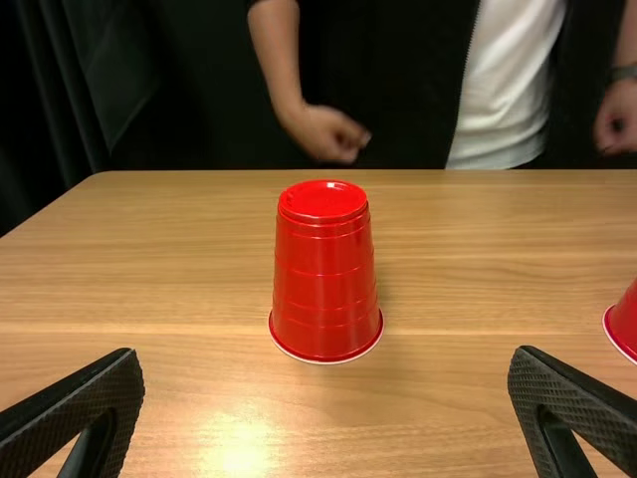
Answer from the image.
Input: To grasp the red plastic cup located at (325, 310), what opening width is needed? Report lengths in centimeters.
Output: 7.0 centimeters
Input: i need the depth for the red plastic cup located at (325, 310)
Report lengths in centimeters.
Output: 26.9 centimeters
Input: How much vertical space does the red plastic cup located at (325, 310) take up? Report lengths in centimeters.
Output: 11.2 centimeters
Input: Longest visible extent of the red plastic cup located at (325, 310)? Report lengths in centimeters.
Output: 13.4 centimeters
